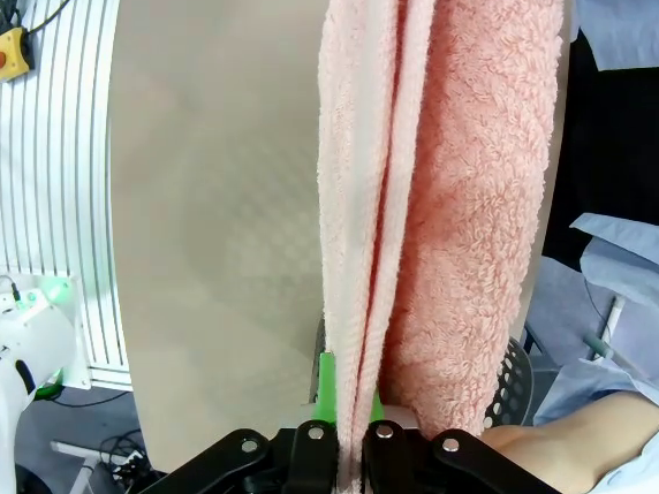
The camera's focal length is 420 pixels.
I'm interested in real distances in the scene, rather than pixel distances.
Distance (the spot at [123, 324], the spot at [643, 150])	28 in
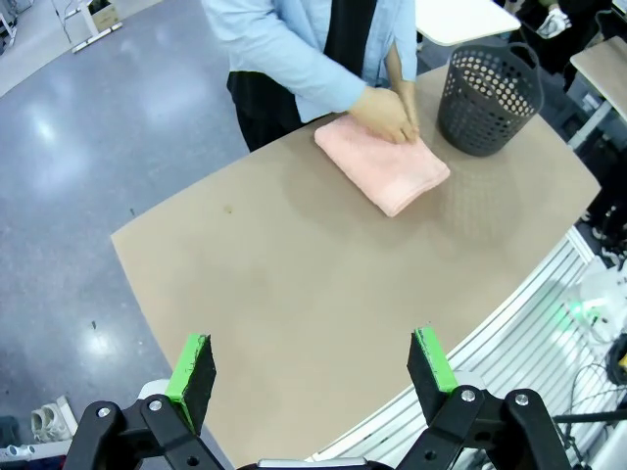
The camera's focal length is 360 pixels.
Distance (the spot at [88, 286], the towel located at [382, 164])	61 in
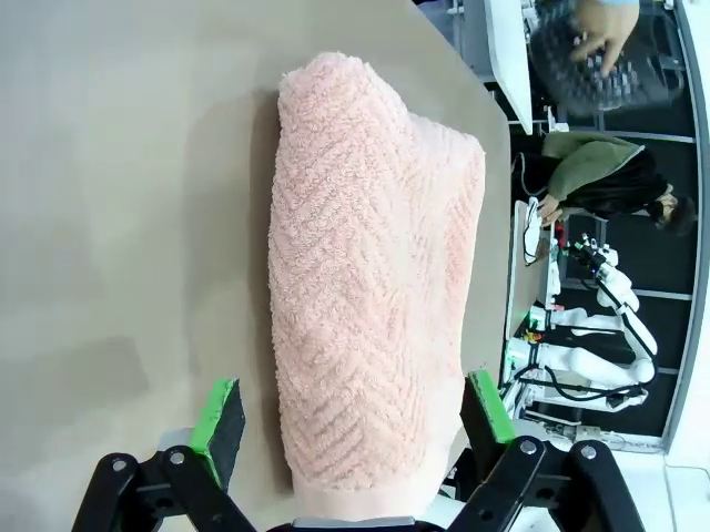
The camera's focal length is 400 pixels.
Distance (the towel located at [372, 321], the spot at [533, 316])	98 in
